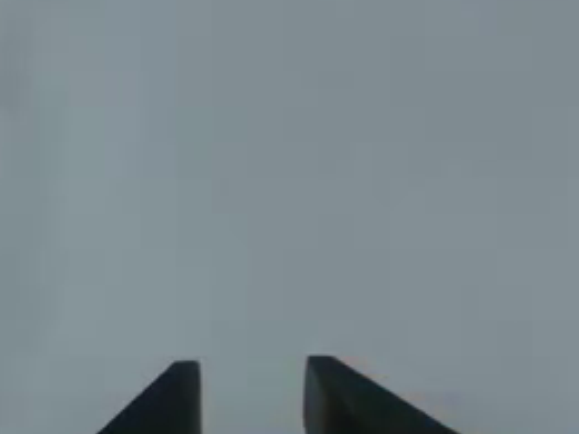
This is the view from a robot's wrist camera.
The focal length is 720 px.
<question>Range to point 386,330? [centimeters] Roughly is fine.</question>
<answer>I'd say 17 cm.</answer>
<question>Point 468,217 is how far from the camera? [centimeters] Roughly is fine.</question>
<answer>Roughly 17 cm from the viewpoint.</answer>
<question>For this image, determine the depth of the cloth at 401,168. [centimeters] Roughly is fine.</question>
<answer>Its depth is about 18 cm.</answer>
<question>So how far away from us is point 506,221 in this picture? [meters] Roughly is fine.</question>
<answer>Maybe 0.17 m.</answer>
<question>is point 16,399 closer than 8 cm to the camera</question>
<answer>no</answer>
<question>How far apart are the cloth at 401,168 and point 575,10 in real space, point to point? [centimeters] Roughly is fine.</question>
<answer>Straight line: 6 cm.</answer>
